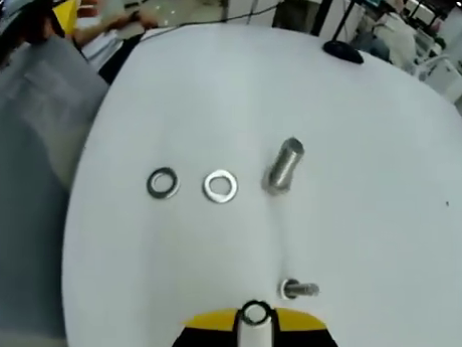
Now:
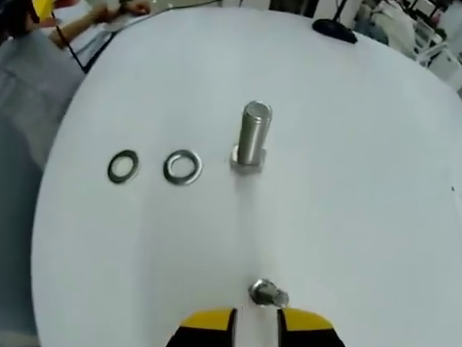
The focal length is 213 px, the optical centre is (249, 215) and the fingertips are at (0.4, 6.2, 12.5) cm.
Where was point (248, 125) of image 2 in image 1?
[284, 157]
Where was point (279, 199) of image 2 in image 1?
[303, 215]
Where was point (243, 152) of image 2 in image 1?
[275, 176]
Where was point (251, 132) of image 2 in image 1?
[286, 162]
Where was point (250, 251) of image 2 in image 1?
[279, 259]
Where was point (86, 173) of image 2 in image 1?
[123, 187]
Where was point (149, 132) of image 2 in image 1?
[178, 149]
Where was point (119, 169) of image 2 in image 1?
[158, 185]
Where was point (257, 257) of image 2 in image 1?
[285, 263]
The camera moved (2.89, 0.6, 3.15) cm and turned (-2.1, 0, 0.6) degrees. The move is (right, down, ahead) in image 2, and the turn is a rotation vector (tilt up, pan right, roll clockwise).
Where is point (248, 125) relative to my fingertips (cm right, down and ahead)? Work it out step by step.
Same point in image 1: (284, 157)
Lens distortion: small
Corrected for the turn = (284, 157) rotated by (2.1, 0, -0.6) degrees = (284, 148)
Shift in x = 284 - 248 = 36 px
Pixels from centre = 284 - 249 = 35 px
Depth = (focal length * move right - pixels from centre * move ahead) / shift = (213 * 2.89 - 35 * 3.15) / 36 = (615.57 - 110.25) / 36 = 505.32 / 36 = 14.0 cm
Right of the camera: about -0.1 cm
Down from the camera: about -6.4 cm
From the fingertips = (right, down, depth) - fingertips = (-0.1, -6.4, 14.0) - (0.4, 6.2, 12.5) = (-0.5, -12.6, 1.5) cm
Would closing now pinch that exact spot? no
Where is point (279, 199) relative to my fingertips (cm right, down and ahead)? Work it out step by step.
Same point in image 1: (303, 215)
Lens distortion: small
Corrected for the turn = (303, 215) rotated by (2.1, 0, -0.6) degrees = (303, 207)
Shift in x = 303 - 279 = 24 px
Pixels from centre = 303 - 249 = 54 px
Depth = (focal length * move right - pixels from centre * move ahead) / shift = (213 * 2.89 - 54 * 3.15) / 24 = (615.57 - 170.1) / 24 = 445.47 / 24 = 18.6 cm
Right of the camera = (x - centre x) * depth / focal length = (279 - 249) * 18.6 / 213 = 2.6 cm
Down from the camera = (y - centre y) * depth / focal length = (199 - 215) * 18.6 / 213 = -1.4 cm
From the fingertips = (right, down, depth) - fingertips = (2.6, -1.4, 18.6) - (0.4, 6.2, 12.5) = (2.2, -7.6, 6.1) cm
Would closing now pinch that exact spot? no
